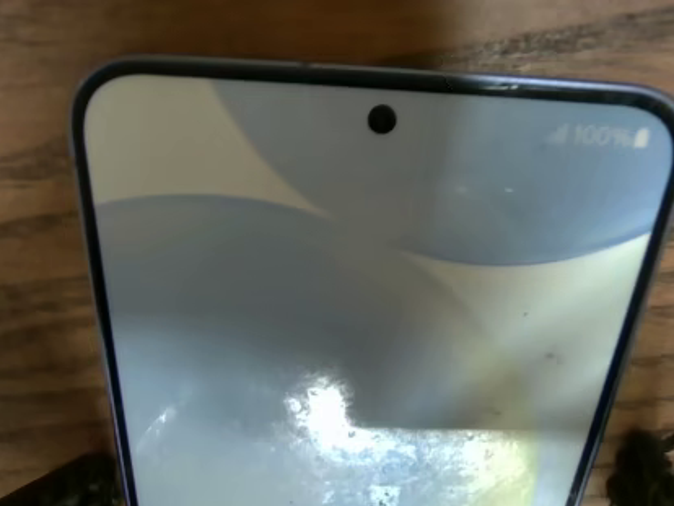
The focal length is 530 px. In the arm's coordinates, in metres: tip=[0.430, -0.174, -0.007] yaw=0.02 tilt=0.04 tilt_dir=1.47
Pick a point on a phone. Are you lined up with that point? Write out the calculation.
Phone: pixel (375, 233)
Spot straight below the gripper: (344, 481)
Gap right in the picture ≈ 0.004 m
Gap up in the picture ≈ 0.047 m
Picture right, in the arm's axes = (cos(yaw), sin(yaw)) = (cos(0.02), sin(0.02)) = (1.000, 0.020)
Picture up, in the arm's axes = (-sin(yaw), cos(yaw)) = (-0.020, 1.000)
Move = gap right × picture right + gap up × picture up = 0.004 × (1.000, 0.020) + 0.047 × (-0.020, 1.000) = (0.003, 0.047) m
Goal = tip + move = (0.430, -0.174) + (0.003, 0.047) = (0.433, -0.127) m
Length of the move = √(0.003² + 0.047²) = 0.047 m
Lined up (within 0.02 m)? 0.047 ≥ 0.02, so no
